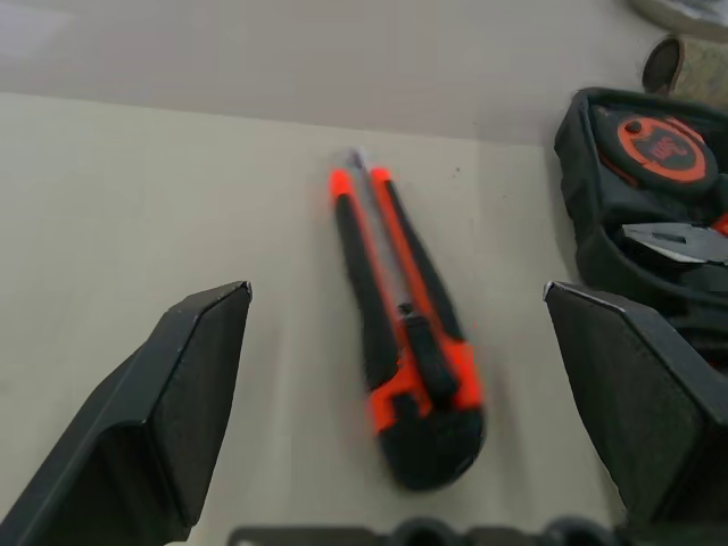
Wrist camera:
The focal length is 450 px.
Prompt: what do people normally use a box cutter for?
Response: it's normally used for slicing open boxes and cutting things like cardboard or tape.

Prompt: Which has the larger depth value, pixel (435, 380) or pixel (626, 431)?
Response: pixel (435, 380)

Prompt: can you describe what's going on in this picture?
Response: a red and black box cutter lies on a pale surface between two dark gripper fingers. off to the right there's a dark case holding a round tape measure and what looks like a pair of pliers.

Prompt: How much farther off is pixel (347, 242) than pixel (166, 501), in m? No need to be exact.
Response: about 0.11 m

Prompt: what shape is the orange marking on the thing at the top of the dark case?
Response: a round ring

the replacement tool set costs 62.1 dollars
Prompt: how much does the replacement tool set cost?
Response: the replacement tool set costs 62.1 dollars.

Prompt: Tell me which of pixel (171, 353) and pixel (371, 383) is more distant from the lens.
Response: pixel (371, 383)

Prompt: Estimate depth: the knife at (406, 381). In m, please. No need to be exact.
Response: about 0.14 m

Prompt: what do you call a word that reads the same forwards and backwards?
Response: a palindrome

